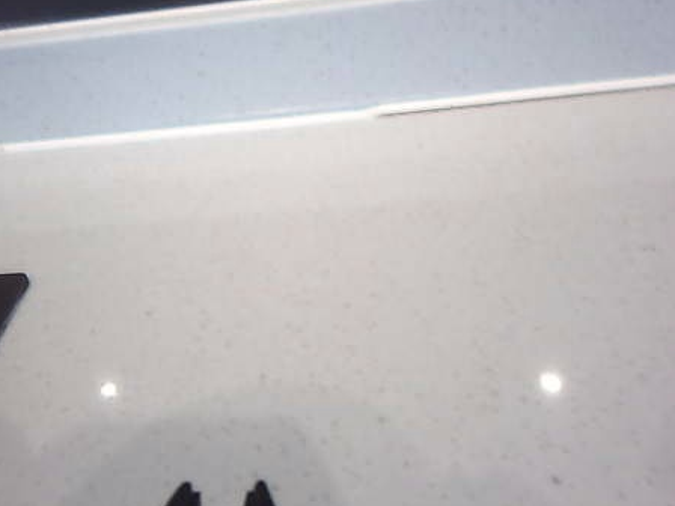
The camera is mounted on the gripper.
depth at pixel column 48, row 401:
20.2cm
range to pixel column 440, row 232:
24.9cm
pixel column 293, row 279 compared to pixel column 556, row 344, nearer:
pixel column 556, row 344
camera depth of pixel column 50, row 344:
22.2cm
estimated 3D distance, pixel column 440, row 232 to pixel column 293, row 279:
5.6cm
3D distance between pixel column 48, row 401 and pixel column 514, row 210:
17.1cm
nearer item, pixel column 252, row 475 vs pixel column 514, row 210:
pixel column 252, row 475
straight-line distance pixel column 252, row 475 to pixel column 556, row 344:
9.4cm
